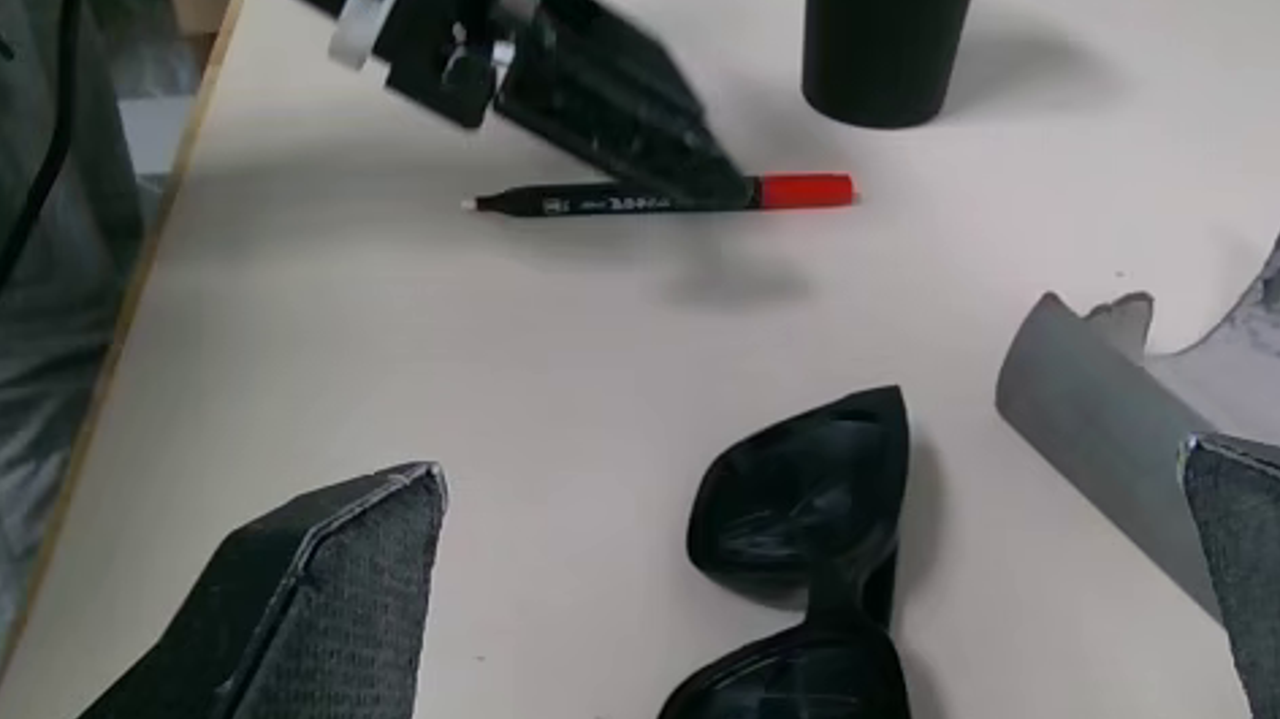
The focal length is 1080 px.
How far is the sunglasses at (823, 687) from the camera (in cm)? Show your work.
Physical span ≈ 4.4 cm
Opposite edges: (676, 687), (904, 687)
Apparent span = 904 - 676 = 228 px
Depth = focal length * physical span / apparent span = 1080 * 4.4 / 228 = 20.8 cm
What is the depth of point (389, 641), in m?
0.09
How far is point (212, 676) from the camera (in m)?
0.06
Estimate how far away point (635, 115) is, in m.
0.28
